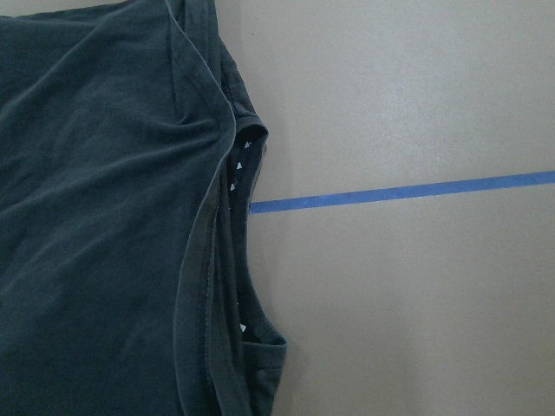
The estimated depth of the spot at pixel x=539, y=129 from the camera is 32.2 cm.
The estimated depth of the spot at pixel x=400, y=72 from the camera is 36.0 cm.
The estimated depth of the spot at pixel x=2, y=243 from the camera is 33.7 cm.
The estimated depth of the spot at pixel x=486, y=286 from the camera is 28.5 cm.
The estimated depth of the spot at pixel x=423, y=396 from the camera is 26.5 cm.
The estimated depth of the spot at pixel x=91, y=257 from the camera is 31.7 cm.
